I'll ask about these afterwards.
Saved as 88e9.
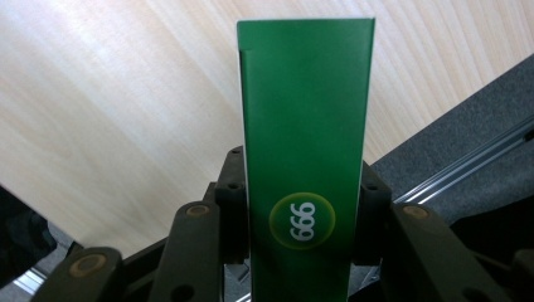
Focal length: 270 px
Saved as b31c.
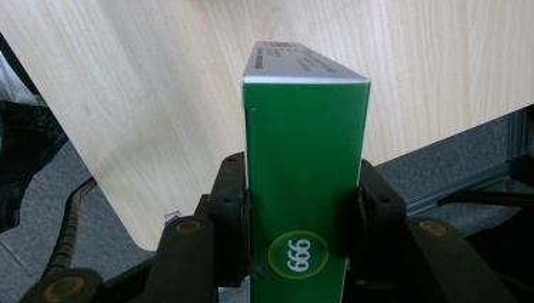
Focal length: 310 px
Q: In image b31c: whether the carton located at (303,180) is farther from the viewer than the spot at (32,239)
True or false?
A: False
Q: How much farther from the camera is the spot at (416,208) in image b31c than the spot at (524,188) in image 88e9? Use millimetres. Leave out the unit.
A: 249
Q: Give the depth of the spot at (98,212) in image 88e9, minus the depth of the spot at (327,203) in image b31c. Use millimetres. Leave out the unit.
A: 155
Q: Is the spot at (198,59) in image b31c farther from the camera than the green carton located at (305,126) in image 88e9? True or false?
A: True
